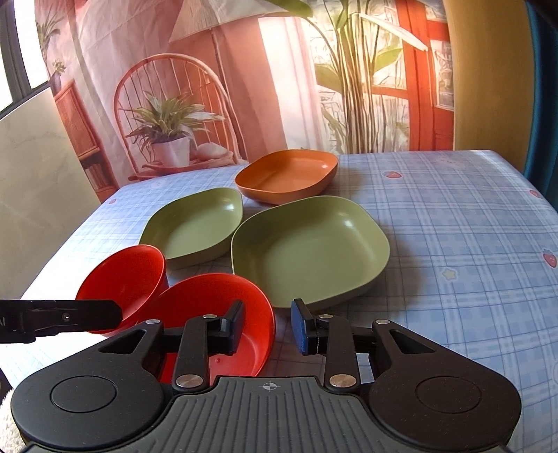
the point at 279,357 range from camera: 7.4 inches.
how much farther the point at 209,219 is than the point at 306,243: 3.4 inches.
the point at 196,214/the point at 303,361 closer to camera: The point at 303,361.
